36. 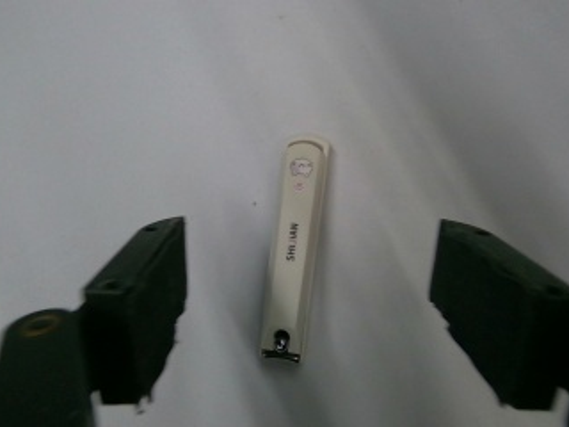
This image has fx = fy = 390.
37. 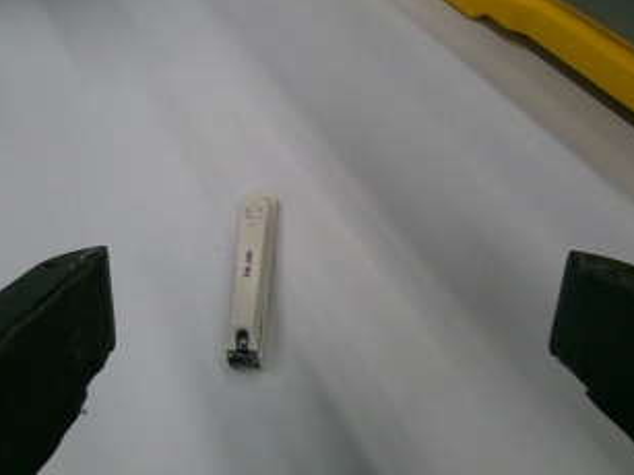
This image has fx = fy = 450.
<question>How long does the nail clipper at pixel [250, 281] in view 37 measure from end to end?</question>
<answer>Looks like 6.7 cm.</answer>
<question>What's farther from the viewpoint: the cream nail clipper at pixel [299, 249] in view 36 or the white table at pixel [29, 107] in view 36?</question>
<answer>the white table</answer>
